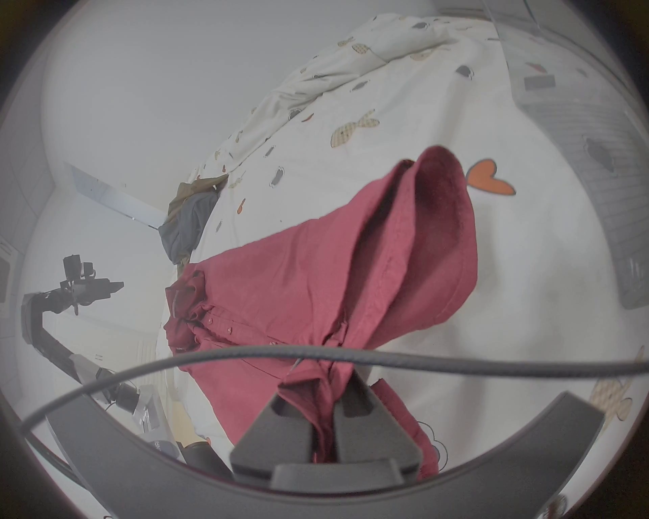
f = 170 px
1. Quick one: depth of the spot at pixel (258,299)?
approx. 0.187 metres
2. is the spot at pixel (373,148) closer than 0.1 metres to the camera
no
